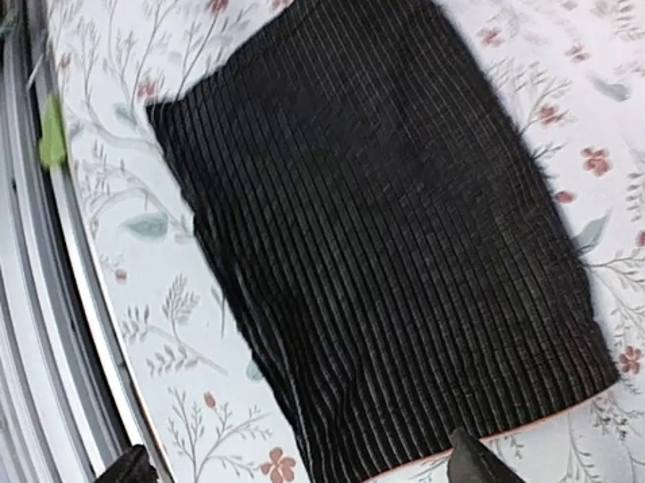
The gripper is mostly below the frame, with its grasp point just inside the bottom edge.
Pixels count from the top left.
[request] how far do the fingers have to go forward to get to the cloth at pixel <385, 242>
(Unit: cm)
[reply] 13.0 centimeters.
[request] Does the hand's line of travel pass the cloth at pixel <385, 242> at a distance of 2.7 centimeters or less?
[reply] No.
